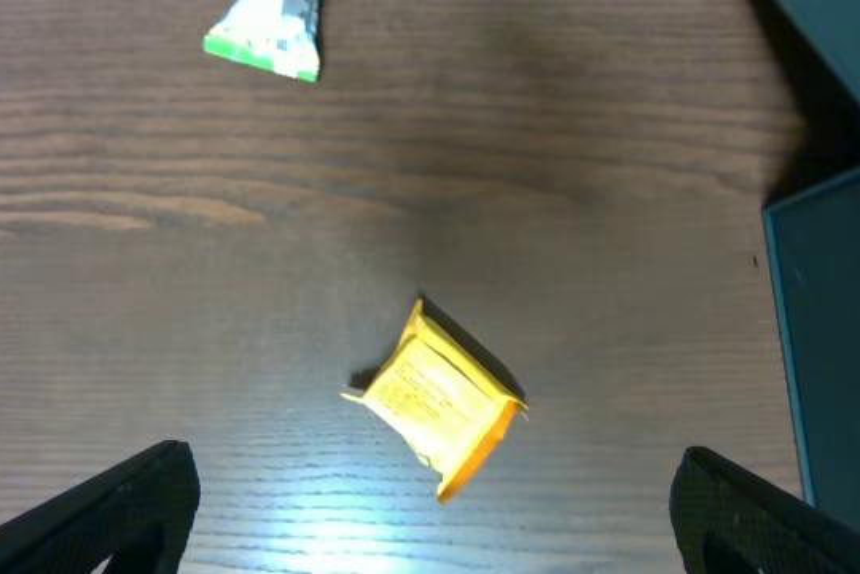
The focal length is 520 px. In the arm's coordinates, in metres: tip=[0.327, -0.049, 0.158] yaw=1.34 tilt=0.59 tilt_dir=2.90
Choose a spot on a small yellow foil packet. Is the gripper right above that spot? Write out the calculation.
Small yellow foil packet: at (435, 396)
Going straight down, the gripper lands at: (425, 402)
Error right in the image ≈ 0.005 m
Error up in the image ≈ 0.002 m
Image right, in the arm's axes = (cos(yaw), sin(yaw)) = (cos(1.34), sin(1.34)) = (0.229, 0.973)
Image up, in the arm's axes = (-sin(yaw), cos(yaw)) = (-0.973, 0.229)
Move = error right * image right + error up * image up = 0.005 * (0.229, 0.973) + 0.002 * (-0.973, 0.229) = (-0.001, 0.005) m
Goal = tip + move = (0.327, -0.049) + (-0.001, 0.005) = (0.326, -0.044) m
Distance to move = sqrt((-0.001)^2 + 0.005^2) = 0.005 m
Lined up (within 0.02 m)? 0.005 < 0.02, so yes
